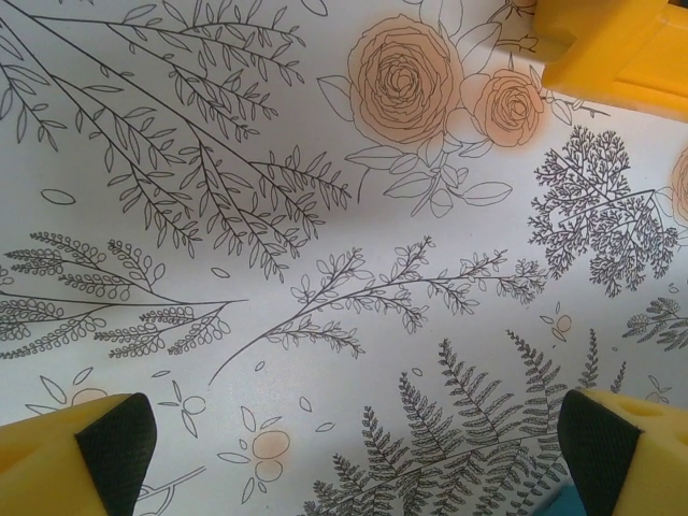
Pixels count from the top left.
Prompt: move needed by the fingertips to reach the orange bin located at column 624, row 43, gripper frame
Answer in centimetres.
Response: 7 centimeters right, 8 centimeters up and 5 centimeters forward

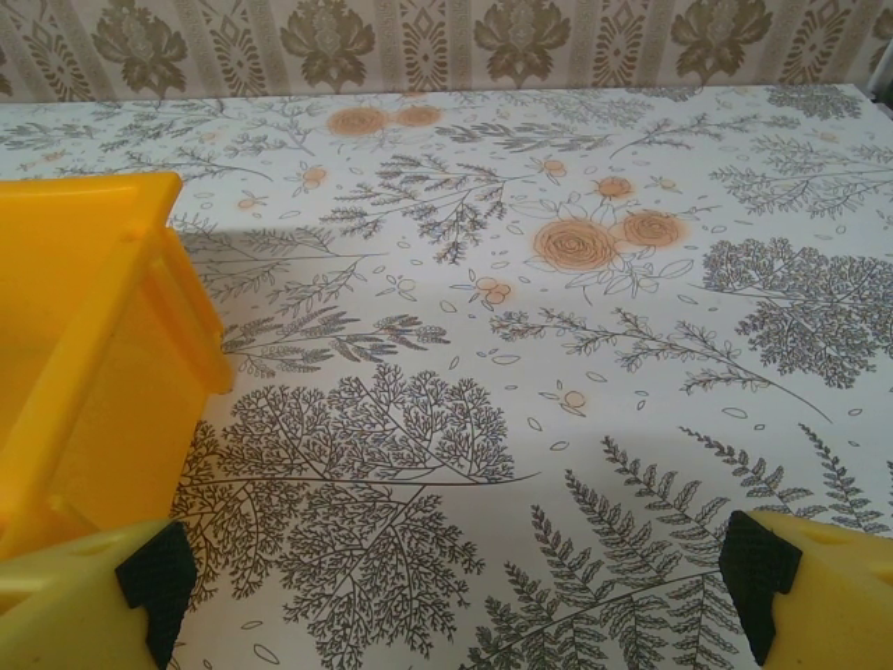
Prompt: move needed by the fingertips to reach the orange-yellow bin located at column 98, row 321, gripper frame
Answer in centimetres.
Response: 9 centimeters left, 1 centimeter up and 6 centimeters forward

